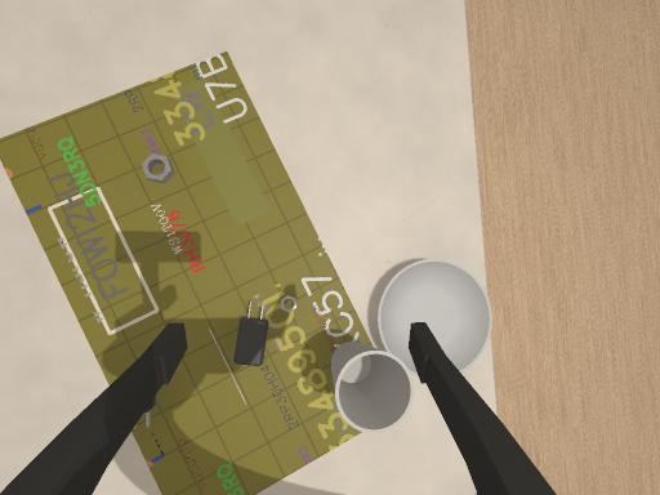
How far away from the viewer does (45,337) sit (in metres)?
0.36

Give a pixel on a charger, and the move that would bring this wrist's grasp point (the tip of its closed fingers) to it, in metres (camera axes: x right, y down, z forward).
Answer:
[252, 340], offset (-0.064, 0.052, 0.194)

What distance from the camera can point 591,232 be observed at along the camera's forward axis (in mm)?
1136

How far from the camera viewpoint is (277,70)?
417mm

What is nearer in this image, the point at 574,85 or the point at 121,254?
the point at 121,254

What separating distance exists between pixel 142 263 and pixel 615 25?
1.58 metres

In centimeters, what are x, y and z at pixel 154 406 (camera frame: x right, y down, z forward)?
(-17.2, 15.6, 36.2)

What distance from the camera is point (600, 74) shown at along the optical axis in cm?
118.5

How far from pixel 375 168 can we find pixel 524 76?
1.01 metres

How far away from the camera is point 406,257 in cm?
41.9

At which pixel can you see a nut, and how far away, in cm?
(284, 307), 38.9 cm

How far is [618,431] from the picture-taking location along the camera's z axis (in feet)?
3.59

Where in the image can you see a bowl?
(437,306)

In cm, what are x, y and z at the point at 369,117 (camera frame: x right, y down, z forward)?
(4.5, -14.9, 42.7)

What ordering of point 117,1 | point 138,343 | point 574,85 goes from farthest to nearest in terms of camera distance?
point 574,85, point 117,1, point 138,343

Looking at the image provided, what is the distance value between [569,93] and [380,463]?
1262 mm

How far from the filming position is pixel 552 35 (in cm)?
117.4

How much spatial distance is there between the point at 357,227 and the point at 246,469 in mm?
278

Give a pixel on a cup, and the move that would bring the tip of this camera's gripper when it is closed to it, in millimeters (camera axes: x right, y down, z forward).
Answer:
(370, 387), offset (56, 99, 195)

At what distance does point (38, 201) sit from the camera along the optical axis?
37.4 centimetres

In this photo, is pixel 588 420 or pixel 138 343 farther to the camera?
pixel 588 420
